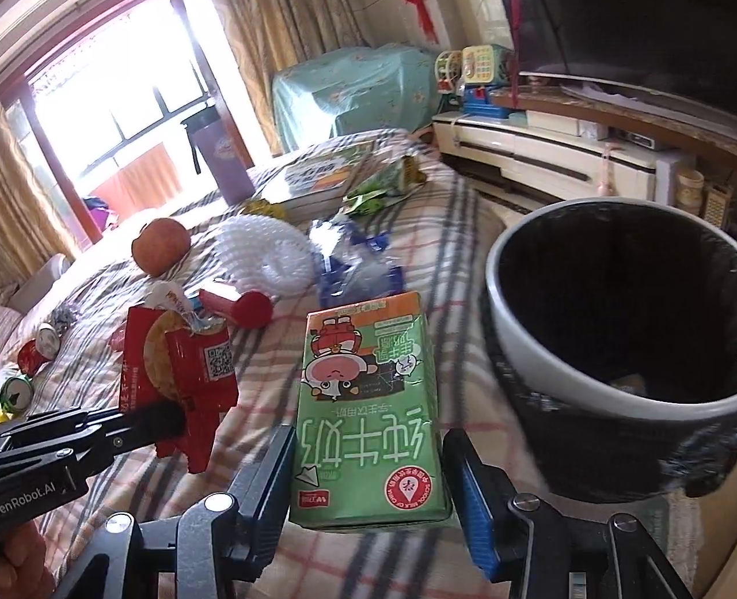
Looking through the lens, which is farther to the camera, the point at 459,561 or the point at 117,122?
the point at 117,122

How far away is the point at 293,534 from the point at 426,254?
208 mm

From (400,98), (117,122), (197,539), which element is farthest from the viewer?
(117,122)

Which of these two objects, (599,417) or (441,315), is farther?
(441,315)

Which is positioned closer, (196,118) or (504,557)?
(504,557)

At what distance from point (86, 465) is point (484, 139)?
1577 mm

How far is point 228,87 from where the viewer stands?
82.22 inches

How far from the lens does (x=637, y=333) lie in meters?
0.250

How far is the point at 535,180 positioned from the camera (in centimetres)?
118.7

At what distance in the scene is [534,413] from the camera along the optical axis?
0.143 meters

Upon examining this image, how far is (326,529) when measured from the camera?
8.9 cm

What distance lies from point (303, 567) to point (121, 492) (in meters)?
0.146

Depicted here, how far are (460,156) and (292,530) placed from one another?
171.4 centimetres

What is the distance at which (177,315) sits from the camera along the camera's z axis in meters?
0.156

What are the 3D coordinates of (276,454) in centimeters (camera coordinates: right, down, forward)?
(-2.7, 4.5, 9.5)

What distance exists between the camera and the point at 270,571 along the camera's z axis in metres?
0.121

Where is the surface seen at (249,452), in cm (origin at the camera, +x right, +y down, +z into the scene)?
(-6.8, 8.5, 18.0)

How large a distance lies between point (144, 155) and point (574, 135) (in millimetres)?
3854

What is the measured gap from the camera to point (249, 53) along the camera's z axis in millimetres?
1888

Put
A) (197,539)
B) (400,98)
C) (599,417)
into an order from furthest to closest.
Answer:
(400,98) > (599,417) > (197,539)

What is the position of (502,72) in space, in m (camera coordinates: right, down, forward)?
(0.557, -0.988, 1.209)

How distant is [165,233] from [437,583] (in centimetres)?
52.0

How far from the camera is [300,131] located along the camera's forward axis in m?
1.953
